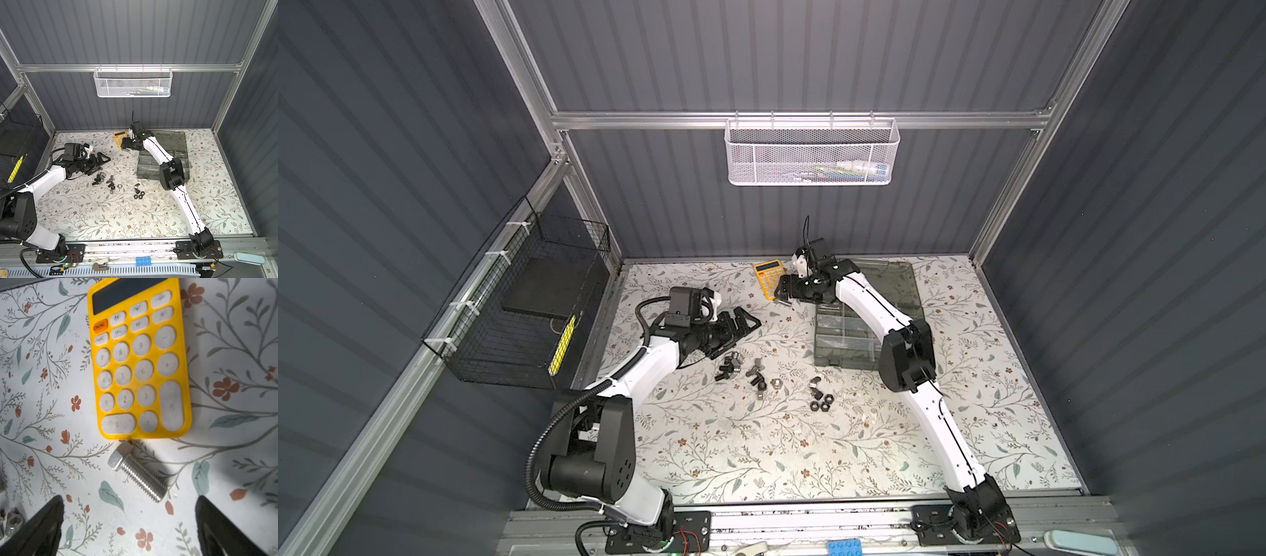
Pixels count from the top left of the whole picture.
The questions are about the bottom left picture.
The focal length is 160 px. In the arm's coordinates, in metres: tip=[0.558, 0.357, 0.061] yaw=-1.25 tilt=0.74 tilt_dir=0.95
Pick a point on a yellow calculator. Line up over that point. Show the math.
Yellow calculator: pixel (139, 358)
Where the gripper would land: (149, 485)
Gap right in the picture ≈ -0.004 m
Gap up in the picture ≈ 0.097 m
Picture right, in the arm's axes = (cos(yaw), sin(yaw)) = (cos(-1.25), sin(-1.25)) = (0.315, -0.949)
Picture up, in the arm's axes = (-sin(yaw), cos(yaw)) = (0.949, 0.315)
Move = gap right × picture right + gap up × picture up = -0.004 × (0.315, -0.949) + 0.097 × (0.949, 0.315) = (0.091, 0.034) m
Goal = tip + move = (0.558, 0.357) + (0.091, 0.034) = (0.649, 0.391) m
Distance to move = √(0.091² + 0.034²) = 0.097 m
Lined up before the move (within 0.02 m)? 0.097 ≥ 0.02, so no
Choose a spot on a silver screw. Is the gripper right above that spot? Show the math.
Silver screw: pixel (138, 474)
Where the gripper would land: (149, 485)
Gap right in the picture ≈ -0.008 m
Gap up in the picture ≈ 0.008 m
Picture right, in the arm's axes = (cos(yaw), sin(yaw)) = (cos(-1.25), sin(-1.25)) = (0.315, -0.949)
Picture up, in the arm's axes = (-sin(yaw), cos(yaw)) = (0.949, 0.315)
Move = gap right × picture right + gap up × picture up = -0.008 × (0.315, -0.949) + 0.008 × (0.949, 0.315) = (0.005, 0.010) m
Goal = tip + move = (0.558, 0.357) + (0.005, 0.010) = (0.563, 0.367) m
Distance to move = √(0.005² + 0.010²) = 0.011 m
Lined up (within 0.02 m)? 0.011 < 0.02, so yes
